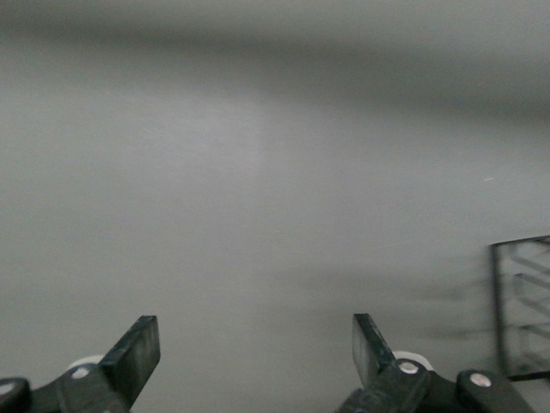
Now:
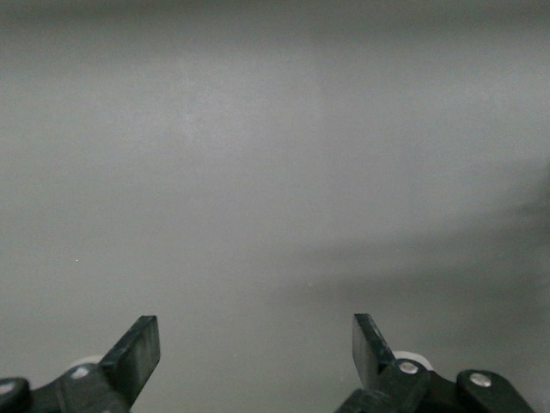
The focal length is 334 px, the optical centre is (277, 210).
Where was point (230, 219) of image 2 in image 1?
[152, 256]
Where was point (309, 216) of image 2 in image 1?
[231, 267]
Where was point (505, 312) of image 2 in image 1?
hidden
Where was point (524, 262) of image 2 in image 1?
[443, 351]
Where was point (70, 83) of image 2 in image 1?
[18, 96]
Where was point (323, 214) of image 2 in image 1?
[245, 267]
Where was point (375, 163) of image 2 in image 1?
[305, 226]
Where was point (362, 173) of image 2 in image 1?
[290, 233]
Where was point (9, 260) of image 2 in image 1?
out of view
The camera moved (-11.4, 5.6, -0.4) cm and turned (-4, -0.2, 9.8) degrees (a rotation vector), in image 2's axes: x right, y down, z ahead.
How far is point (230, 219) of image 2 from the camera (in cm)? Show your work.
Match in image 1: (152, 256)
Lens distortion: small
Corrected for the turn = (152, 256) rotated by (4, 0.2, -9.8) degrees = (162, 253)
Shift in x = 162 - 230 = -68 px
Pixels from centre = 162 - 277 = -115 px
Depth = (focal length * move right - pixels from centre * move ahead) / shift = (334 * (-11.4) - (-115) * (-0.4)) / (-68) = (-3807.6 - 46) / (-68) = -3853.6 / (-68) = 56.7 cm
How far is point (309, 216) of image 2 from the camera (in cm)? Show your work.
Match in image 1: (231, 267)
Lens distortion: small
Corrected for the turn = (231, 267) rotated by (4, 0.2, -9.8) degrees = (241, 250)
Shift in x = 241 - 309 = -68 px
Pixels from centre = 241 - 277 = -36 px
Depth = (focal length * move right - pixels from centre * move ahead) / shift = (334 * (-11.4) - (-36) * (-0.4)) / (-68) = (-3807.6 - 14.4) / (-68) = -3822 / (-68) = 56.2 cm
